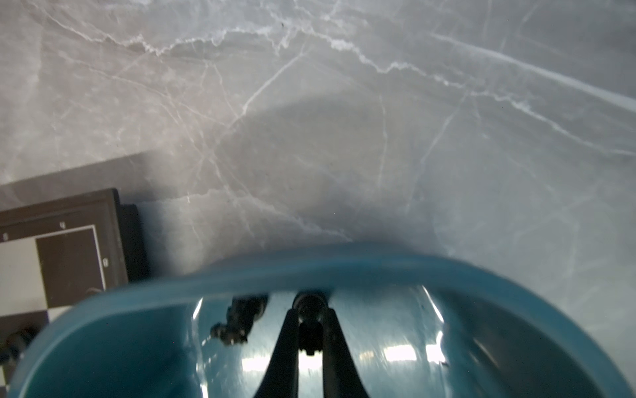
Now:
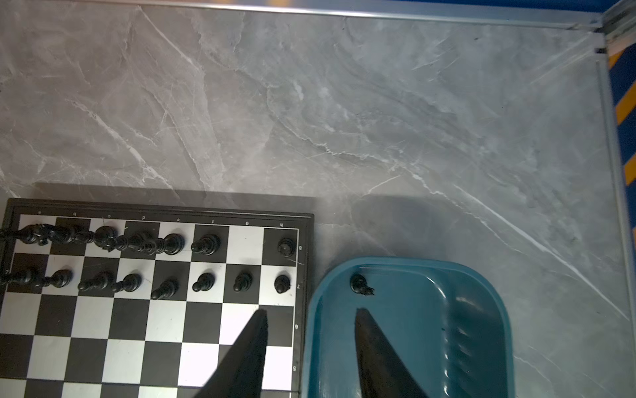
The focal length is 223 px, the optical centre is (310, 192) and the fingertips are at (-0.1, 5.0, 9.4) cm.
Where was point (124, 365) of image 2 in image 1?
out of view
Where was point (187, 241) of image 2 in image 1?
out of view
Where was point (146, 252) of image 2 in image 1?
out of view
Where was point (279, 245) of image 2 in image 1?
[69, 264]
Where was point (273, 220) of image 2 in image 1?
[44, 220]
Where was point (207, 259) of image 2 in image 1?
out of view
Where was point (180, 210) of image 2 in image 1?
out of view
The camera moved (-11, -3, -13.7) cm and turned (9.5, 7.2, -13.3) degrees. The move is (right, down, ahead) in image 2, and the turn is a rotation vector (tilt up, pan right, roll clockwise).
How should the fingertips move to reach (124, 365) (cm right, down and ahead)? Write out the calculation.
In image 1: out of view, so can't triangulate
Depth ≈ 21.2 cm
Right of the camera ≈ -17.7 cm
Down from the camera ≈ 15.4 cm
Offset = (right, down, depth) − fingertips = (-17.7, 15.4, 21.2) − (-0.1, 5.0, 9.4) = (-17.6, 10.4, 11.8) cm
Between the fingers? no
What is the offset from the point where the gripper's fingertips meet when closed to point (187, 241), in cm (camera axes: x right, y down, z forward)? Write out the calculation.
In image 1: out of view, so can't triangulate
Depth ≈ 22.7 cm
Right of the camera ≈ -12.4 cm
Down from the camera ≈ 4.6 cm
Offset = (right, down, depth) − fingertips = (-12.4, 4.6, 22.7) − (-0.1, 5.0, 9.4) = (-12.3, -0.4, 13.3) cm
Between the fingers? no
